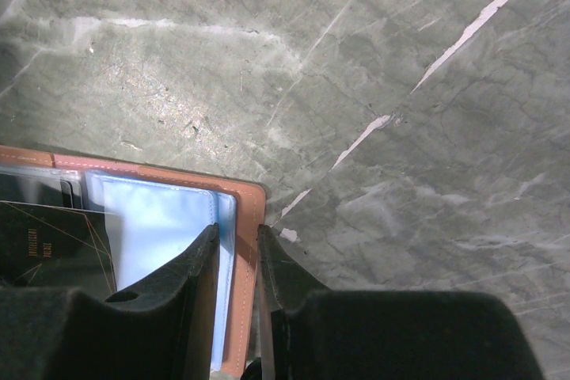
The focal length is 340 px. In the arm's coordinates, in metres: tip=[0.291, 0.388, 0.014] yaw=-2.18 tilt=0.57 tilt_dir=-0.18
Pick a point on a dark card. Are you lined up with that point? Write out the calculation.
Dark card: pixel (53, 241)
Spot straight below the gripper: (241, 226)
Offset right in the image ≈ -0.093 m
Offset up in the image ≈ -0.013 m
Image right, in the arm's axes = (cos(yaw), sin(yaw)) = (cos(-2.18), sin(-2.18)) = (-0.572, -0.820)
Image up, in the arm's axes = (-sin(yaw), cos(yaw)) = (0.820, -0.572)
Move = offset right * image right + offset up * image up = -0.093 * (-0.572, -0.820) + (-0.013) * (0.820, -0.572) = (0.043, 0.084) m
Goal = tip + move = (0.291, 0.388) + (0.043, 0.084) = (0.334, 0.472) m
Length of the move = sqrt(0.043^2 + 0.084^2) = 0.094 m
Lined up (within 0.02 m)? 0.094 >= 0.02, so no
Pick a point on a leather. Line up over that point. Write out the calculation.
Leather: pixel (248, 193)
Spot straight below the gripper: (241, 226)
Offset right in the image ≈ 0.003 m
Offset up in the image ≈ 0.017 m
Image right, in the arm's axes = (cos(yaw), sin(yaw)) = (cos(-2.18), sin(-2.18)) = (-0.572, -0.820)
Image up, in the arm's axes = (-sin(yaw), cos(yaw)) = (0.820, -0.572)
Move = offset right * image right + offset up * image up = 0.003 * (-0.572, -0.820) + 0.017 * (0.820, -0.572) = (0.012, -0.012) m
Goal = tip + move = (0.291, 0.388) + (0.012, -0.012) = (0.303, 0.376) m
Length of the move = sqrt(0.012^2 + (-0.012)^2) = 0.017 m
Lined up to begin with (within 0.02 m)? 0.017 < 0.02, so yes
